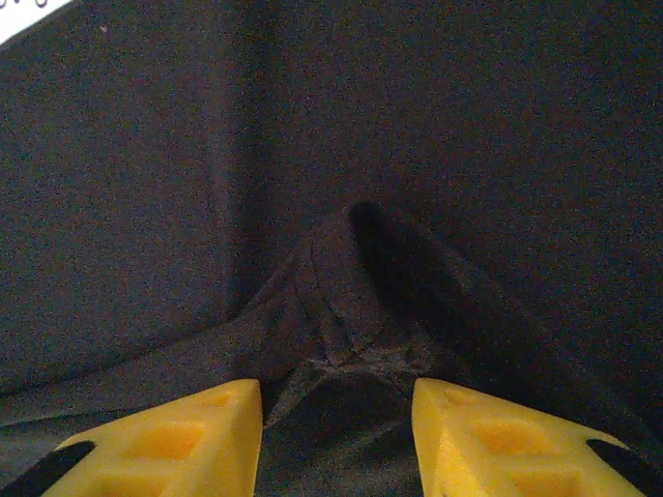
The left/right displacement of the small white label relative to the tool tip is 8.1 cm left.
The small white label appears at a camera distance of 10.5 cm.
